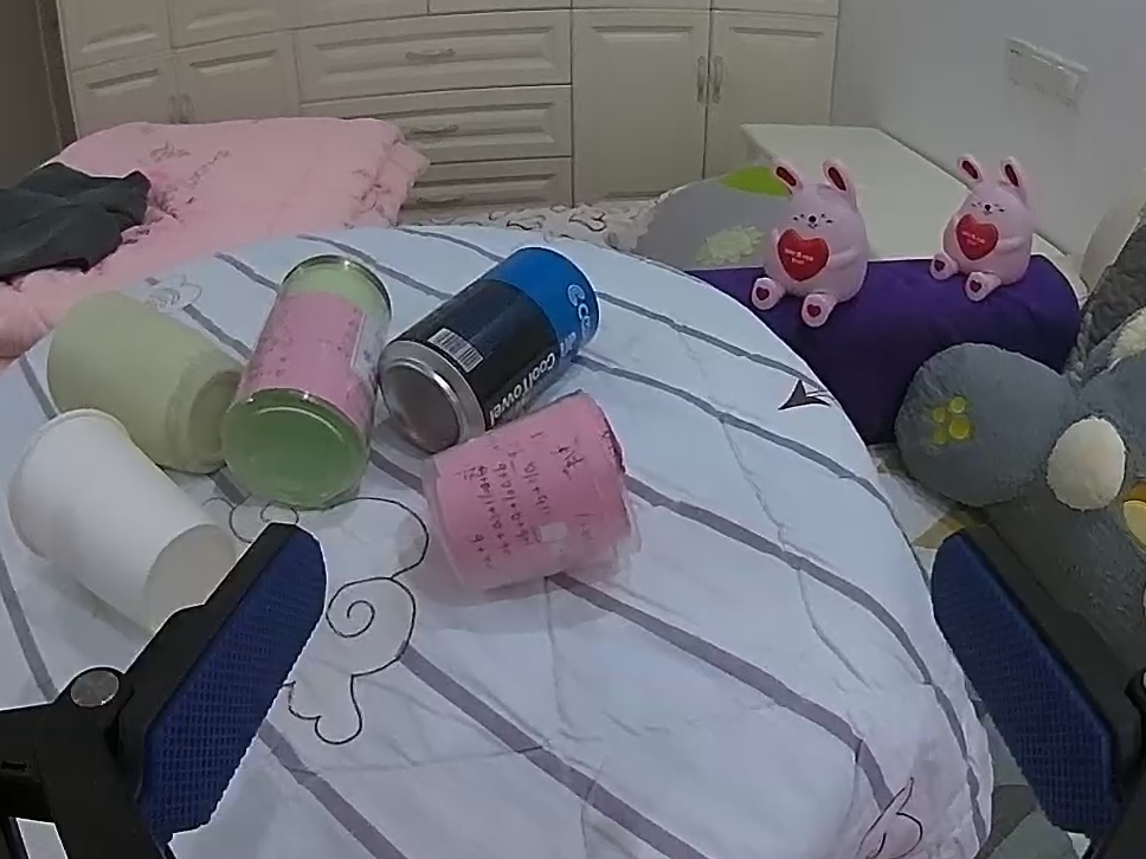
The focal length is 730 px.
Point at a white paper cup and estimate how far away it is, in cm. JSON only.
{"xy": [88, 499], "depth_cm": 20.8}
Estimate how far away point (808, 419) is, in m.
0.356
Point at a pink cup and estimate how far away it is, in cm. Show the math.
Position in the image: (528, 499)
Endpoints: (443, 543), (622, 465)
Size in pixels = √((622 - 443)² + (543 - 465)²) = 195 px
True size ≈ 6.7 cm
Depth = focal length · true size / size in pixels = 730 · 6.7 / 195 = 25.1 cm
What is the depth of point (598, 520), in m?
0.241
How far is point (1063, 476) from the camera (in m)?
0.588
